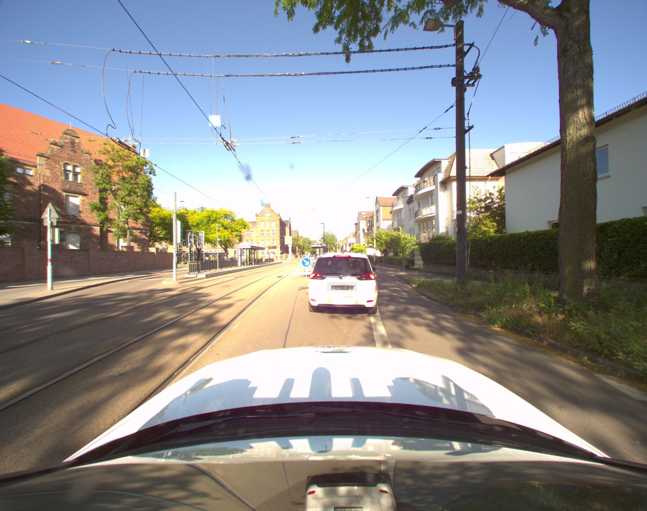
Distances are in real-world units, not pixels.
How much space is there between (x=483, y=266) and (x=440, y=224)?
1343 centimetres

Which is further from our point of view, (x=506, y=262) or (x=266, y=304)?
(x=506, y=262)

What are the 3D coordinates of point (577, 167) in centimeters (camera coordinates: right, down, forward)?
(465, -160, 451)

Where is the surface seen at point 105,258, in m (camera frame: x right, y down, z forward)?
(-20.12, 0.38, 21.92)

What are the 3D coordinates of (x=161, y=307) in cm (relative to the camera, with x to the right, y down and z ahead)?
(-529, 165, 768)

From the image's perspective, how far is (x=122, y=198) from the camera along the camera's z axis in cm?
3115

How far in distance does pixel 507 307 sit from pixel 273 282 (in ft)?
36.9

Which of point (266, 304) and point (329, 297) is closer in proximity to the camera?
point (329, 297)

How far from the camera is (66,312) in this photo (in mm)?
7192

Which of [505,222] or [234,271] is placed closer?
[505,222]

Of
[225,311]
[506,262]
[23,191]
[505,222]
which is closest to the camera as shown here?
[225,311]

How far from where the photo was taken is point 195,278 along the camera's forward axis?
16.3 metres

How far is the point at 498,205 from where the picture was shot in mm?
17357

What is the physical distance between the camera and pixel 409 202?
33933mm

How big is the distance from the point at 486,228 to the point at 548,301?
13323mm

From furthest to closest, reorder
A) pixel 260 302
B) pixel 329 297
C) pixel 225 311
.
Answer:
1. pixel 260 302
2. pixel 225 311
3. pixel 329 297

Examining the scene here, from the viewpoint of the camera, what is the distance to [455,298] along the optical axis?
23.0 feet

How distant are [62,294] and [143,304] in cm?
610

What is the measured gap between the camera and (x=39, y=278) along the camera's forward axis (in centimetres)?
1596

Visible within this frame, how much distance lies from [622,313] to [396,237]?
969 inches

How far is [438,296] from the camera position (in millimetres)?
8428

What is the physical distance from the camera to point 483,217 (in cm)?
1697

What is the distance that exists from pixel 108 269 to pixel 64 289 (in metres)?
12.8
